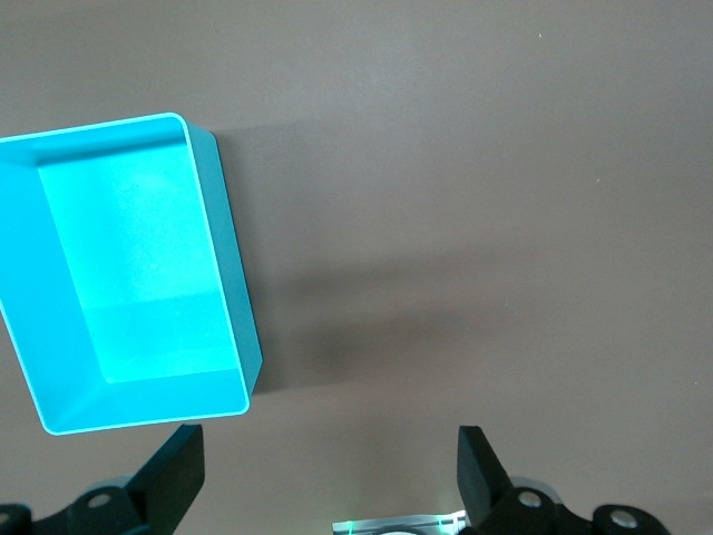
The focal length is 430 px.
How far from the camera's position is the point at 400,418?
58.3cm

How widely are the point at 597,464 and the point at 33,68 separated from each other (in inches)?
34.06

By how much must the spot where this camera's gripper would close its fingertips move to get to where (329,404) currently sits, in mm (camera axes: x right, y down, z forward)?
(-31, 115, 416)

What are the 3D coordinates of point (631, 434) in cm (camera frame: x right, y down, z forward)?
(36.9, 22.0, 58.1)

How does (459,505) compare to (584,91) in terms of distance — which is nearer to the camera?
(584,91)

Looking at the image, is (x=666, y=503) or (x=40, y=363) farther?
(x=666, y=503)

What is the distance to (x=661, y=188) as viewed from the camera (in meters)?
0.504

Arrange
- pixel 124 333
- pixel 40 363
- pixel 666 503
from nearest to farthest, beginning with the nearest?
pixel 40 363
pixel 124 333
pixel 666 503

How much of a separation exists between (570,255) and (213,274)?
17.39 inches

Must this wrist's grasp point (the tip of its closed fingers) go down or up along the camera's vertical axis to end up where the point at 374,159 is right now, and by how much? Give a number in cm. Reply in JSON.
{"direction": "up", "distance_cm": 19.3}

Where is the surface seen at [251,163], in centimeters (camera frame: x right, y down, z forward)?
(-12.8, -12.8, 50.7)

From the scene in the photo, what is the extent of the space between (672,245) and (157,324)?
0.649m

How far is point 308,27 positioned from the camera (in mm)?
471

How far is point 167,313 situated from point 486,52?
1.615ft

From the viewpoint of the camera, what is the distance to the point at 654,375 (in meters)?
0.560

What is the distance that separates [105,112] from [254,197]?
7.72 inches

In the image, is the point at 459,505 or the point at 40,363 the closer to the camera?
the point at 40,363

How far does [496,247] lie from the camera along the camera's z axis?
525 mm

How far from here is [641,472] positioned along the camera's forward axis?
0.595m

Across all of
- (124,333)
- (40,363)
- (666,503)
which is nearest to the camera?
(40,363)

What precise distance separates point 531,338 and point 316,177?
33.7cm

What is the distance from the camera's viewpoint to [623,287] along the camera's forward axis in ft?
1.748

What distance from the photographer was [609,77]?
18.76 inches

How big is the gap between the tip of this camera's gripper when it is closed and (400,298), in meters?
0.384

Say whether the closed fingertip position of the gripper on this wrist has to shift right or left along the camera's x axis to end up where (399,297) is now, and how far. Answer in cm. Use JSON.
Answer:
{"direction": "right", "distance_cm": 6.0}

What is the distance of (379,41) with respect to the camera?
47.3cm

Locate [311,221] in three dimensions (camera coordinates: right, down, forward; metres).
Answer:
(-0.059, -0.062, 0.522)
